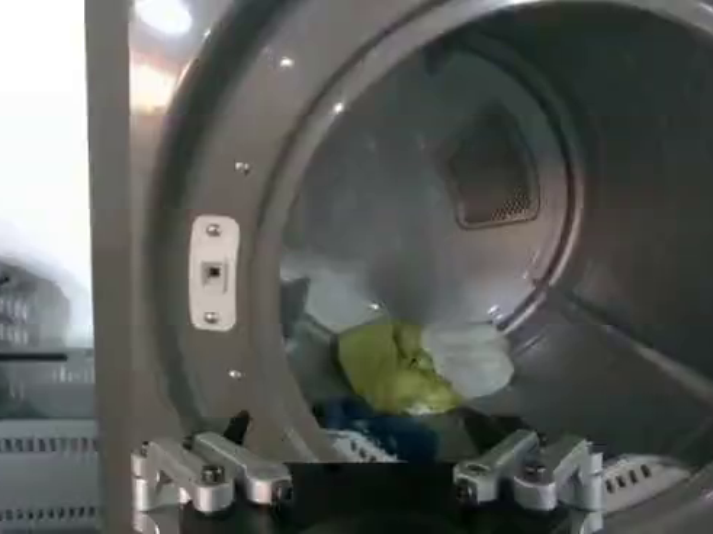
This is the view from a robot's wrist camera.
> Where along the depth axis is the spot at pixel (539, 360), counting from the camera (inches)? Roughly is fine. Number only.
3
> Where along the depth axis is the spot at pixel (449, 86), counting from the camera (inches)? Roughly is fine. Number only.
3
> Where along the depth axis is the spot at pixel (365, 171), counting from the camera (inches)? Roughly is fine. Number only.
3
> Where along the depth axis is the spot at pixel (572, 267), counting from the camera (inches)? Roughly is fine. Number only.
3
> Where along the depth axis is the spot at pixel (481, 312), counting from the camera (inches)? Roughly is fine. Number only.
4
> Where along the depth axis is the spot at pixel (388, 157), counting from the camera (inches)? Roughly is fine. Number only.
3
